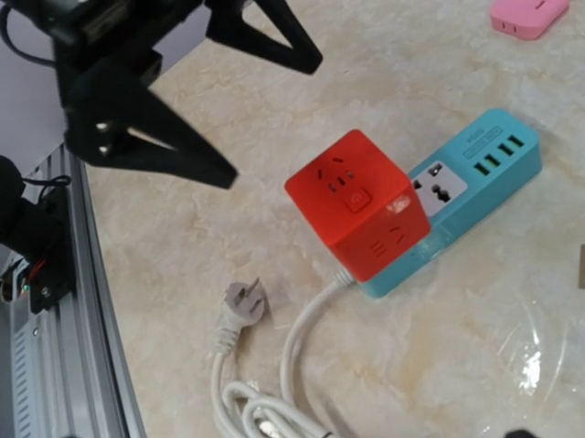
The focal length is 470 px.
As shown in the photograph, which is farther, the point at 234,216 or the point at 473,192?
the point at 234,216

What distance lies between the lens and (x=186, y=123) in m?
0.194

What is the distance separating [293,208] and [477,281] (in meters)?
0.168

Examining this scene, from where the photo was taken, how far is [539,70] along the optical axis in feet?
1.140

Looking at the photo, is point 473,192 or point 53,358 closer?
point 473,192

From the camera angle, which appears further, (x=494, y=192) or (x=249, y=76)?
(x=249, y=76)

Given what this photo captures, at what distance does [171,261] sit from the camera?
0.437 meters

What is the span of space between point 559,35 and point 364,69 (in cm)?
18.6

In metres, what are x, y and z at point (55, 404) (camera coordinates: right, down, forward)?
(-0.228, 0.182, 0.411)

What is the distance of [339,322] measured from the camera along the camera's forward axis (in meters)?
0.322

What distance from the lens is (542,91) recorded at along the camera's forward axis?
33.6 cm

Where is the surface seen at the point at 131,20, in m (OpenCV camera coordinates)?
(-0.077, -0.098, 0.212)

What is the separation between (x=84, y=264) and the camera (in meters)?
0.503

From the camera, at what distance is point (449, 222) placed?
29.4 cm

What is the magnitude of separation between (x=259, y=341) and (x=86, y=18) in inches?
9.87

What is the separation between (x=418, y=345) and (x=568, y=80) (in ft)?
0.790

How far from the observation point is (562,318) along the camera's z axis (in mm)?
251

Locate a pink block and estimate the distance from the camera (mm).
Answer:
(526, 16), 363 mm
